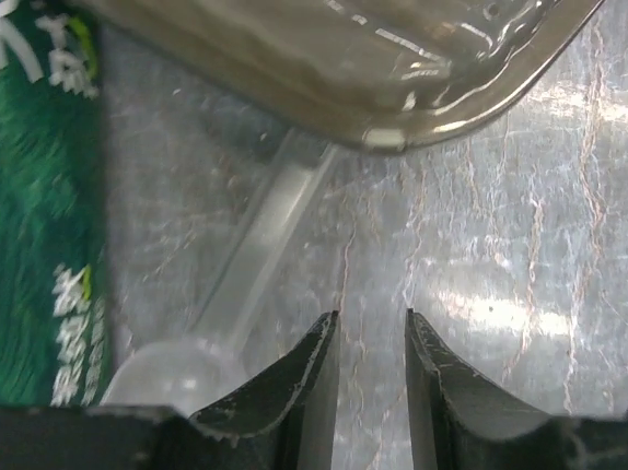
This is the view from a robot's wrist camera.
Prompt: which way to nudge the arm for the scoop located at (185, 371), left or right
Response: Left.

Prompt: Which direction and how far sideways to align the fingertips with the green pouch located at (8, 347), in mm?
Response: Left: 130 mm.

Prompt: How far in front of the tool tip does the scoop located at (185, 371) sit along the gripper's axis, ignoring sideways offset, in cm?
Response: 2.9 cm.

